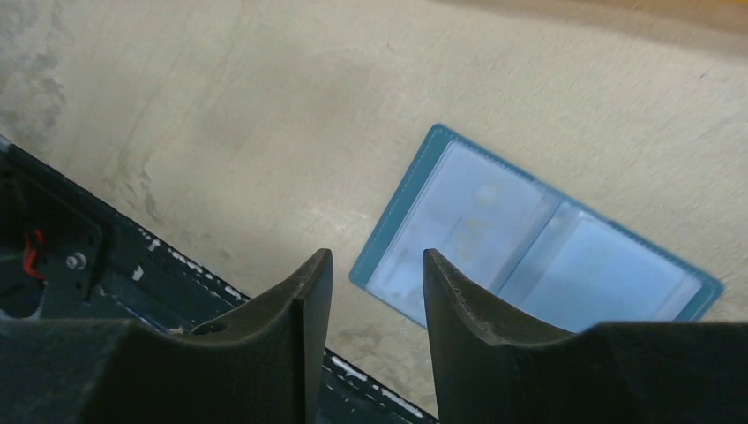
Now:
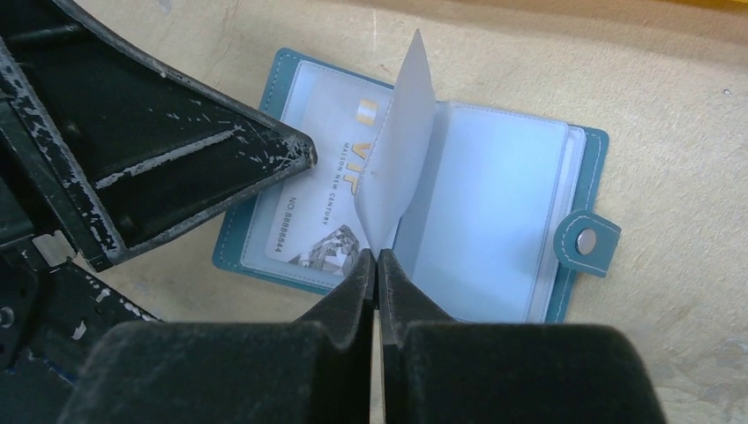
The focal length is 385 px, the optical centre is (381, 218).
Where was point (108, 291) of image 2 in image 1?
[158, 242]
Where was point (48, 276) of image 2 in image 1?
[108, 228]
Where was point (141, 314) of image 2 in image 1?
[186, 261]
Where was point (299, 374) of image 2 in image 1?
on the gripper
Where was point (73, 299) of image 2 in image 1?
[130, 247]
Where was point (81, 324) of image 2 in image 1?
[139, 268]
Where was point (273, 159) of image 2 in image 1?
moved
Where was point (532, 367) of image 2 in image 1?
on the gripper
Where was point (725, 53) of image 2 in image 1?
[707, 39]
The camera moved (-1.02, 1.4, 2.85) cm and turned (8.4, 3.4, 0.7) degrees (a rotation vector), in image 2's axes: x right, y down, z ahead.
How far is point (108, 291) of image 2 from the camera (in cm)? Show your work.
Same point in image 1: (158, 242)
Lens distortion: small
Without the rotation = (158, 242) rotated by (-8.4, -3.4, -0.7) degrees = (122, 305)
Parallax in x = 122 - 108 = 14 px
Pixels from centre = 122 - 381 = -259 px
Depth = (focal length * move right - pixels from centre * move ahead) / parallax = (385 * (-1.02) - (-259) * 2.85) / 14 = (-392.7 - (-738.15)) / 14 = 345.45 / 14 = 24.7 cm
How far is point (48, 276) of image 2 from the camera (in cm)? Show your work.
Same point in image 1: (108, 228)
Lens distortion: small
Without the rotation = (108, 228) rotated by (-8.4, -3.4, -0.7) degrees = (68, 291)
Parallax in x = 68 - 48 = 20 px
Pixels from centre = 68 - 381 = -313 px
Depth = (focal length * move right - pixels from centre * move ahead) / parallax = (385 * (-1.02) - (-313) * 2.85) / 20 = (-392.7 - (-892.05)) / 20 = 499.35 / 20 = 25.0 cm
